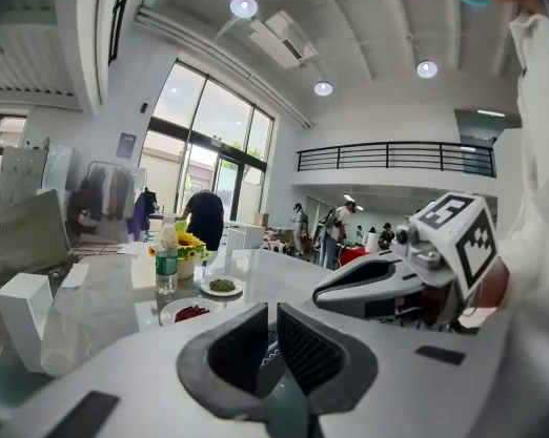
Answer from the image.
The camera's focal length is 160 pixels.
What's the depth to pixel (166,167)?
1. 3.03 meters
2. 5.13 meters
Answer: 1
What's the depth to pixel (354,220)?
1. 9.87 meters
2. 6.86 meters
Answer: 2
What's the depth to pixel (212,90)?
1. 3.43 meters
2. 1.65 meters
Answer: 1
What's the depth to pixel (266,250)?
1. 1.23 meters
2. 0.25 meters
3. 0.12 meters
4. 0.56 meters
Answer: 1
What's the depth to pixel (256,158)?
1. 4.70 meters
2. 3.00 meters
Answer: 1
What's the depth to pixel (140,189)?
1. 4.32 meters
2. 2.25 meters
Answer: 2
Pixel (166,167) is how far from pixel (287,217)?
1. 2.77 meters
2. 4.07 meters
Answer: 2
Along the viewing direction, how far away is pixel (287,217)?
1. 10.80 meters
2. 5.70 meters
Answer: 2
